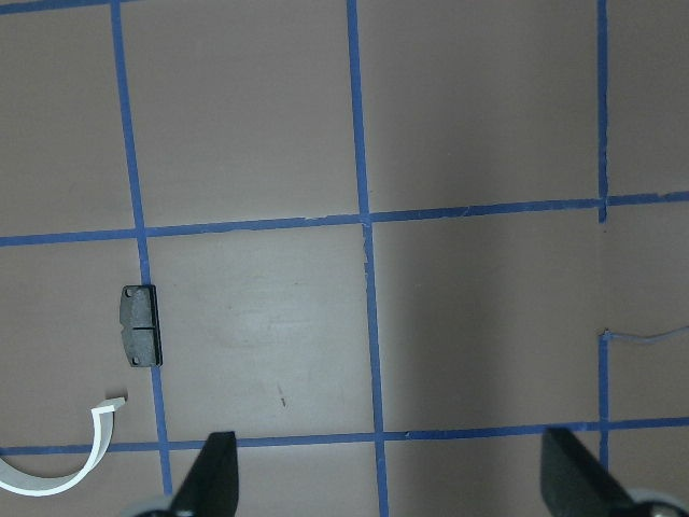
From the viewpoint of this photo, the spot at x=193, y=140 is 51.4 cm away.
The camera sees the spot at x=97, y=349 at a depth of 54.4 cm.
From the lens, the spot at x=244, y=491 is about 55.8 cm away.
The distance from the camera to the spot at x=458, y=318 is 52.6 cm.
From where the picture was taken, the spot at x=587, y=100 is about 49.6 cm away.
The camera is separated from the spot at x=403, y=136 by 50.6 cm.
